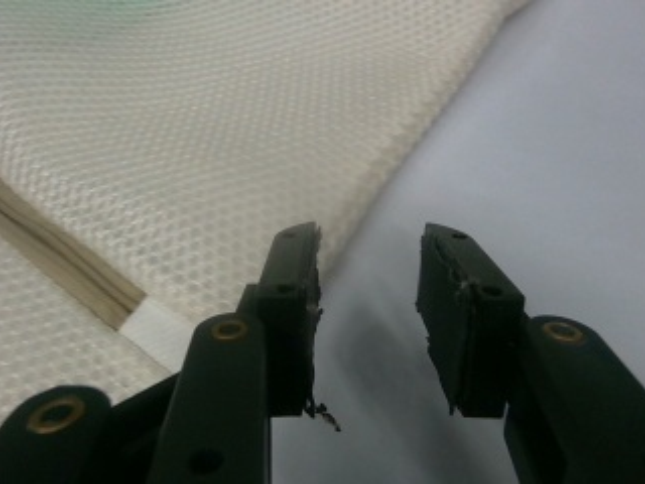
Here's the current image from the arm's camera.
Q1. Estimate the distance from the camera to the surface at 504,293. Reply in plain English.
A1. Looks like 7 centimeters.

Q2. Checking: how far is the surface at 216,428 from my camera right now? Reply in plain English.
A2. Estimated at 5 centimeters.

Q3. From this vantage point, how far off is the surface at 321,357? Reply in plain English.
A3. The depth is 12 centimeters.

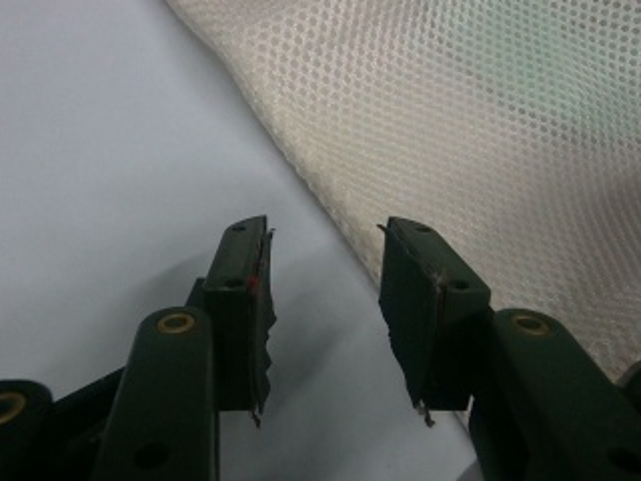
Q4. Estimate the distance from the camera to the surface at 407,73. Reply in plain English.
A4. Looks like 17 centimeters.

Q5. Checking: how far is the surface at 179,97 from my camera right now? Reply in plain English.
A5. Estimated at 15 centimeters.

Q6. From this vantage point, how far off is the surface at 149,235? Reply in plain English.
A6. The depth is 13 centimeters.

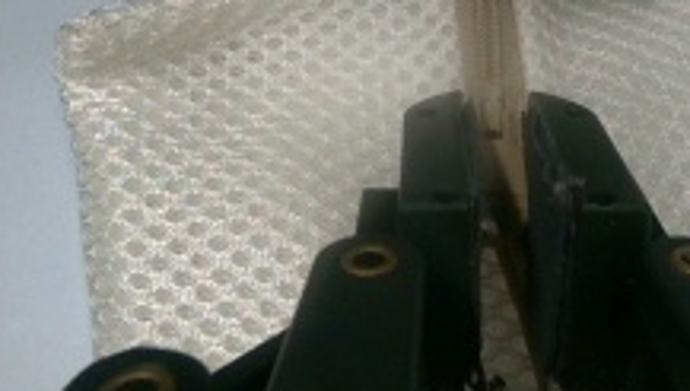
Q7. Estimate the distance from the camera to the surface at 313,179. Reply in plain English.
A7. Looks like 10 centimeters.

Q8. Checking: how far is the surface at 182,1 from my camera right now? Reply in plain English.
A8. Estimated at 13 centimeters.

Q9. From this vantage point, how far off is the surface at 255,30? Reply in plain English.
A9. The depth is 12 centimeters.

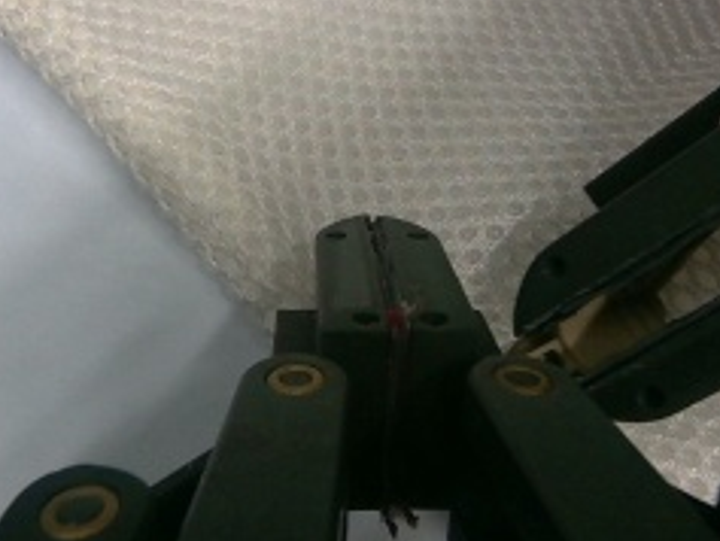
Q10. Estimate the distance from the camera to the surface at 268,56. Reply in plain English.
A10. Looks like 12 centimeters.

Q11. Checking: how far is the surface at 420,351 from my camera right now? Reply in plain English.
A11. Estimated at 7 centimeters.

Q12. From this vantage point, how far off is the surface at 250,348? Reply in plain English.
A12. The depth is 11 centimeters.

